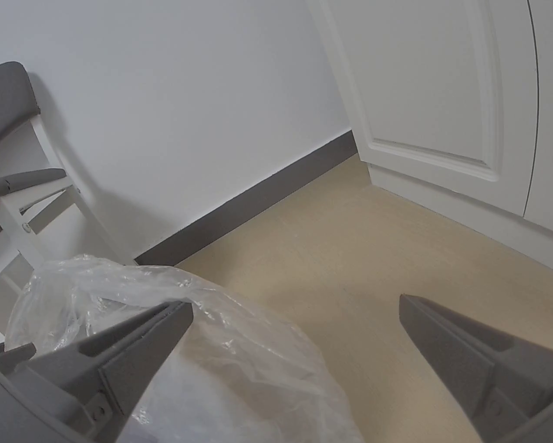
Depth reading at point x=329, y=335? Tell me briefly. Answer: I'd say 35.0 centimeters.
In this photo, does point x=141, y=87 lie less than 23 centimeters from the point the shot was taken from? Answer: nope
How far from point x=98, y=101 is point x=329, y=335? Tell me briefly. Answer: It comes to 74.4 centimeters.
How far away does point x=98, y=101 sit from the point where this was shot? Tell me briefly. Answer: Around 44.9 centimeters.
